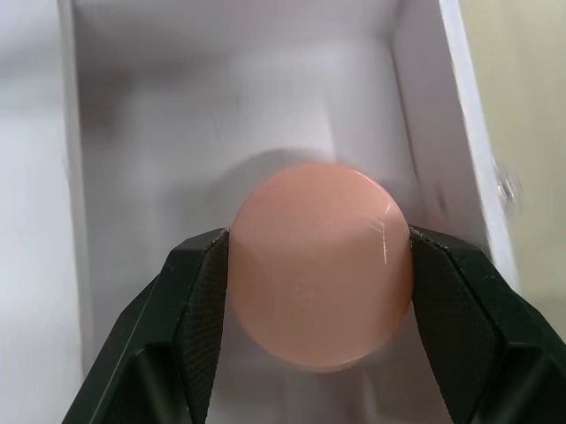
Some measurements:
the pink makeup sponge, width
46 mm.

How far is the pink makeup sponge from where the picture was taken?
87 mm.

